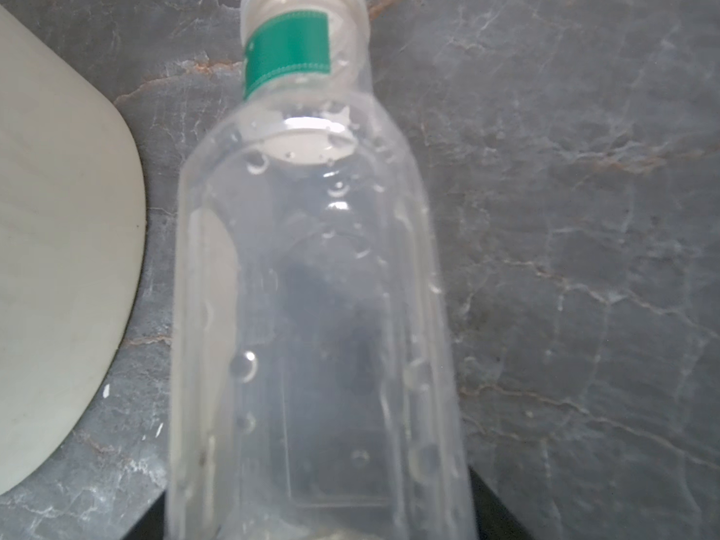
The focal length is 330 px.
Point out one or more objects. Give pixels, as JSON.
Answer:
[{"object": "clear plastic bottle", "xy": [313, 296]}]

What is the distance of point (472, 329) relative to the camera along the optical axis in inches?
4.21

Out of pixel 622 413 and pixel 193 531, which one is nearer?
pixel 193 531

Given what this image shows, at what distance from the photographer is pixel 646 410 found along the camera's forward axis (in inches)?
3.70

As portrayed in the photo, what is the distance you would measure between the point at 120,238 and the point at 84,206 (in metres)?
0.018

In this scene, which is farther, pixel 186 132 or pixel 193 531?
pixel 186 132

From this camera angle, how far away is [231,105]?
149 mm

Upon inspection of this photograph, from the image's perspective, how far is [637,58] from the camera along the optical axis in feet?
0.375

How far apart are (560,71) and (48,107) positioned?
0.183 m

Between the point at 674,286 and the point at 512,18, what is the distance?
0.100 metres

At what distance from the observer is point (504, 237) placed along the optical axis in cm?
11.1

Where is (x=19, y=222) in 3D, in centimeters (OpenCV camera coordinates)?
(-10.9, -1.4, 9.4)

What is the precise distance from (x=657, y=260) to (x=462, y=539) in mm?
89

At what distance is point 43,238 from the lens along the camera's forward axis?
10.1 centimetres

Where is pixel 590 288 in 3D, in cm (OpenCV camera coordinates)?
(6.7, 0.5, 10.3)

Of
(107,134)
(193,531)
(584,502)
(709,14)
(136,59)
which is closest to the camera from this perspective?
(193,531)

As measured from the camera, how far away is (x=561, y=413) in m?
0.098

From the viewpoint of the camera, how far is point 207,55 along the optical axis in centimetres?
16.0
